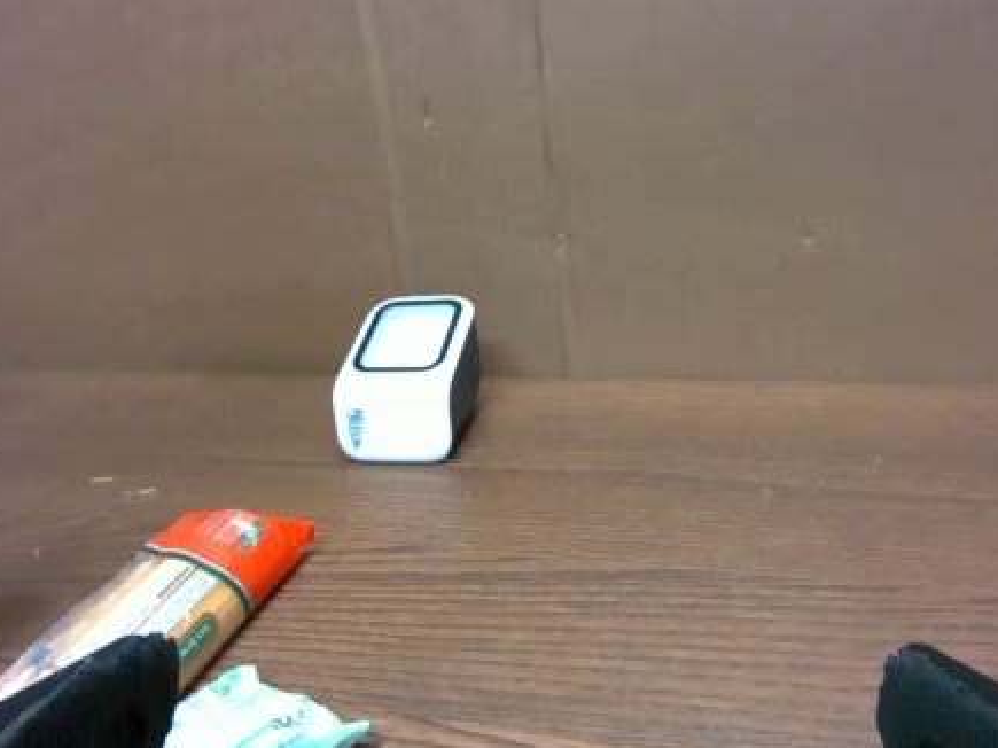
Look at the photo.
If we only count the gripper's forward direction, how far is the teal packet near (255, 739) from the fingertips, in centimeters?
Roughly 13.8 cm.
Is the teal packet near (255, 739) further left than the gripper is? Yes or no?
Yes.
